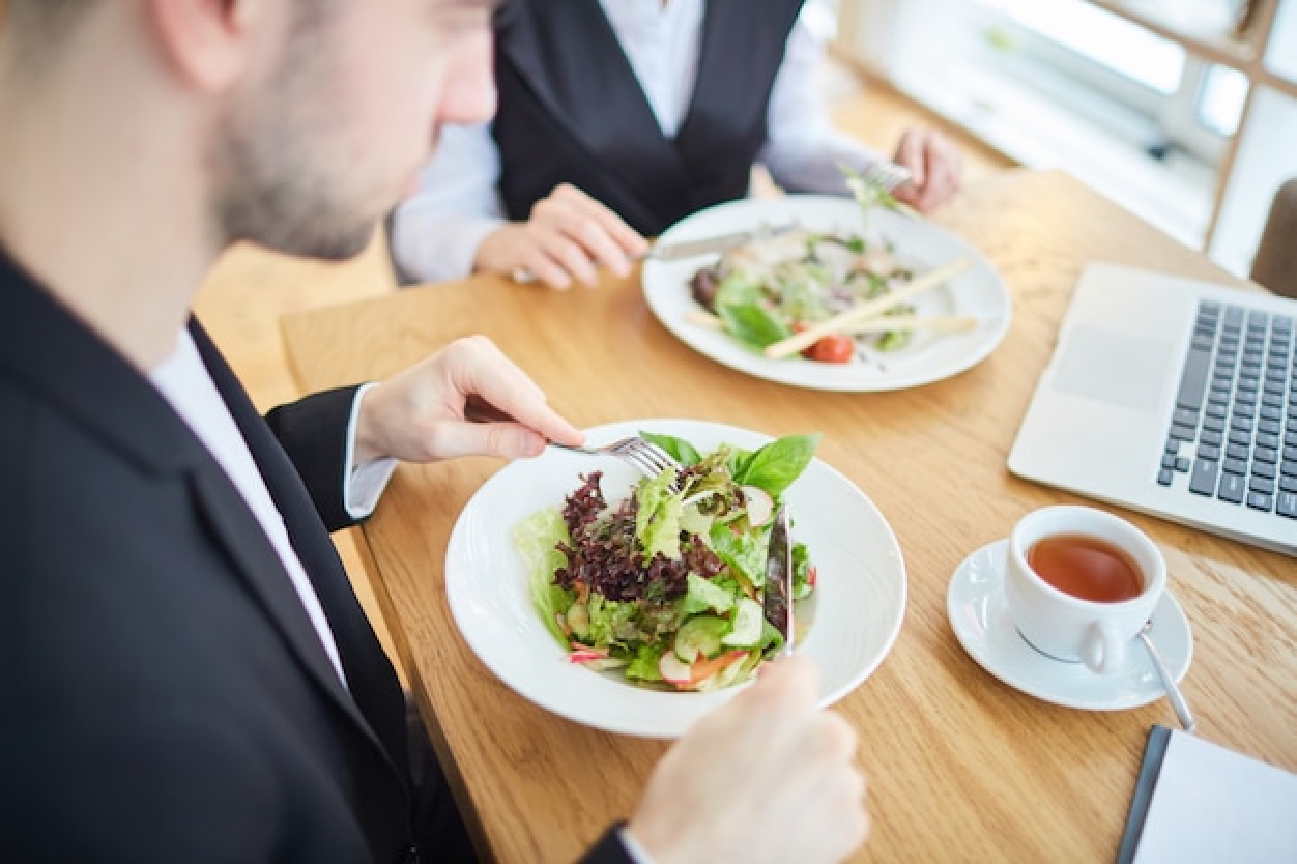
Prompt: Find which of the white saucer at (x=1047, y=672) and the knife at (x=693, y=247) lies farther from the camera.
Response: the knife

